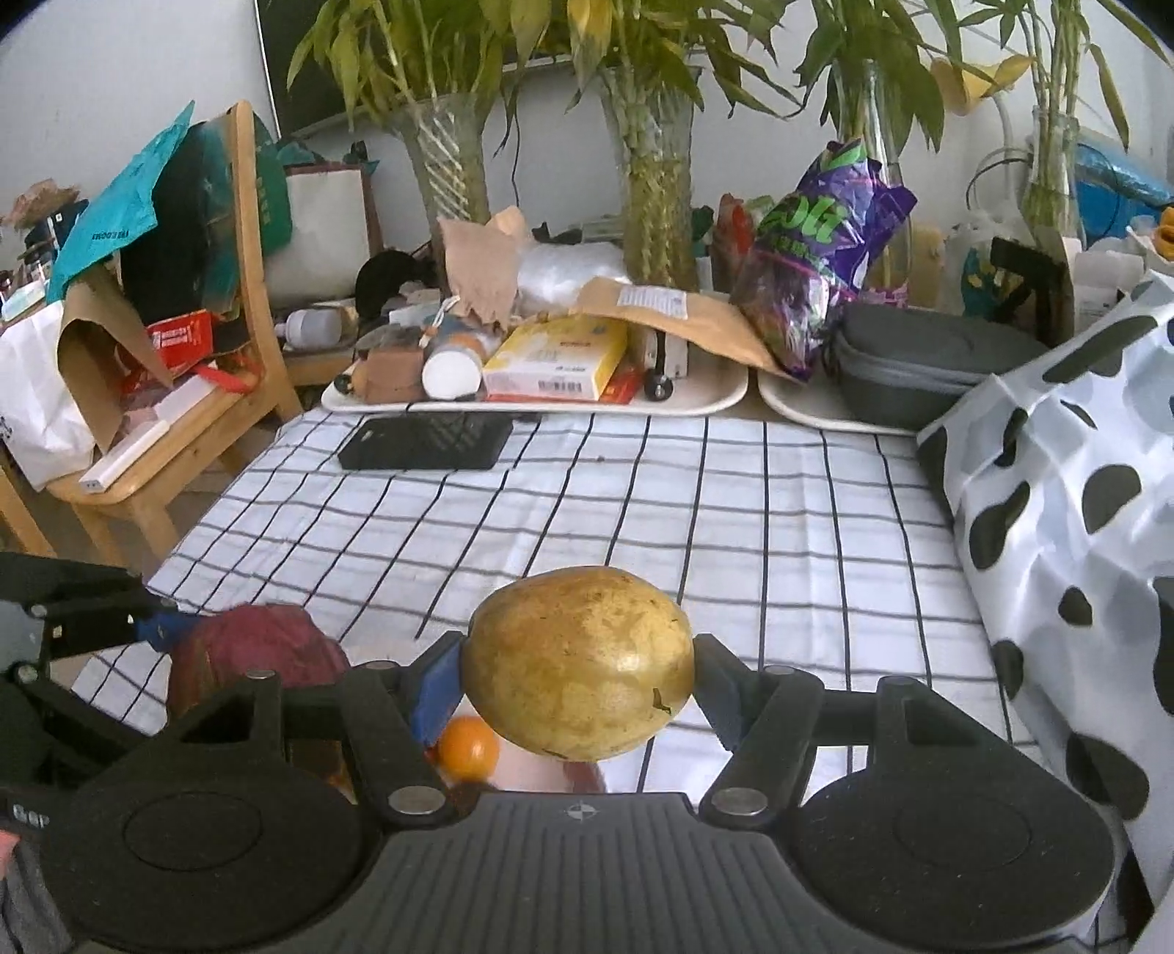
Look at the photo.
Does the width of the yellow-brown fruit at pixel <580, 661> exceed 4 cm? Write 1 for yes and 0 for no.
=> 1
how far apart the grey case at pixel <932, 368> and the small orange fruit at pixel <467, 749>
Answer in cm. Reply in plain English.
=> Looks like 38.0 cm.
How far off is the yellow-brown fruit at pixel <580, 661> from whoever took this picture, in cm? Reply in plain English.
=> I'd say 11.3 cm.
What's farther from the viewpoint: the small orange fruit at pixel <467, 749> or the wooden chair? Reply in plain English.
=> The farther one is the wooden chair.
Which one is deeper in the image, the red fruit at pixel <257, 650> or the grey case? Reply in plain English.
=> That's the grey case.
